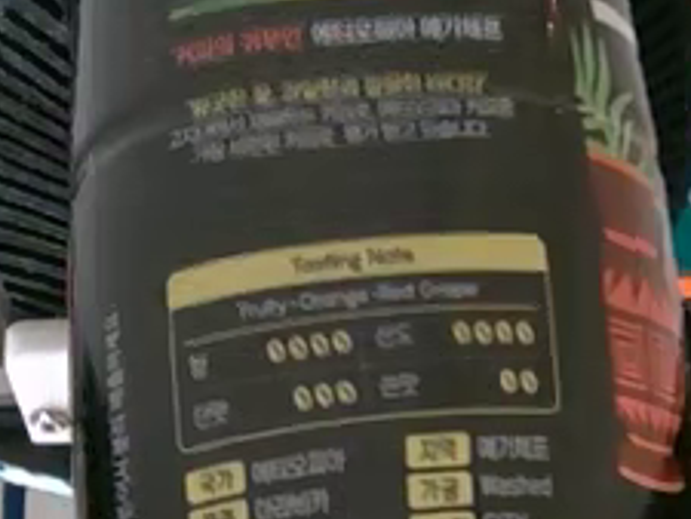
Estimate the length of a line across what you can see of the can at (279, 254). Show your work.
Physical size ≈ 5.1 cm
Endpoints: (71, 269), (665, 227)
Size in the image = √((665 - 71)² + (269 - 227)²) = 595 px
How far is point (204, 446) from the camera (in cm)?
8.6
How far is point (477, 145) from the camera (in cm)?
9.1
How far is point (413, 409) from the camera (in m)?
0.085
